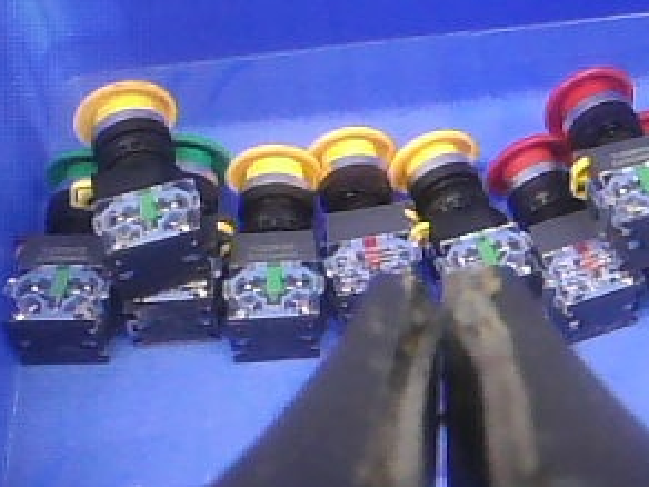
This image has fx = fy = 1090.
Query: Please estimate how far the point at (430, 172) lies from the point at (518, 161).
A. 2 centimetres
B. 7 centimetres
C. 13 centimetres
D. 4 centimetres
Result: D.
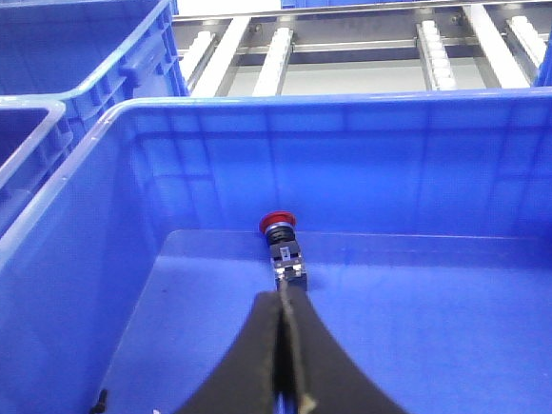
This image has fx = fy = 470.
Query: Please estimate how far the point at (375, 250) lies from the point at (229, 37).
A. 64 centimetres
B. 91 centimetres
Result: A.
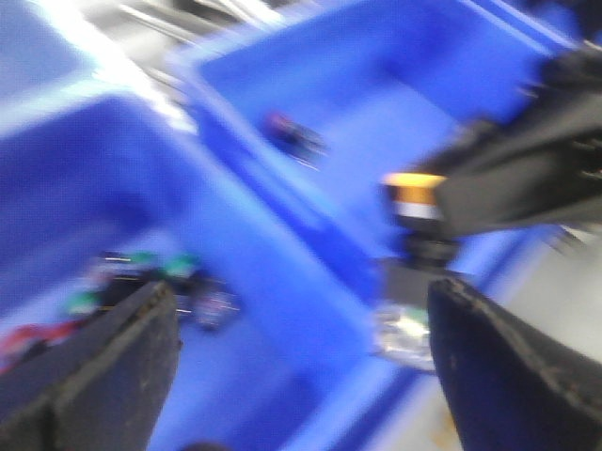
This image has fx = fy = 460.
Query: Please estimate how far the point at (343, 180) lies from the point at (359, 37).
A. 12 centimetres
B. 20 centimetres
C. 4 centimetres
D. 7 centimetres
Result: B.
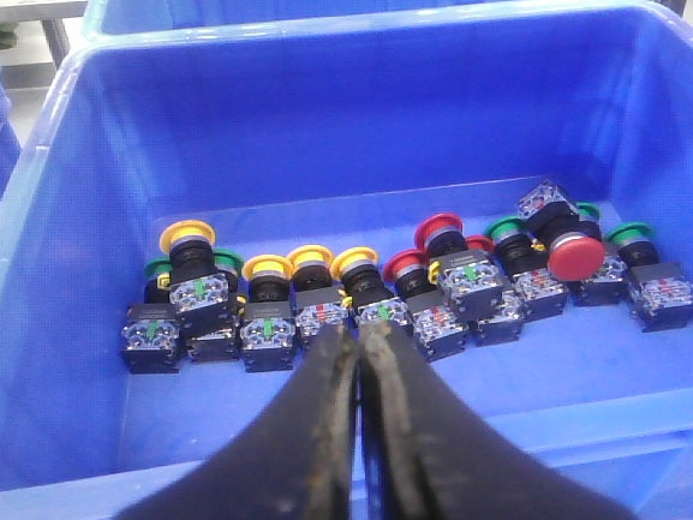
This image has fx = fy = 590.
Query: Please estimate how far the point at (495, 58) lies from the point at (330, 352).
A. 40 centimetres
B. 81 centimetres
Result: A.
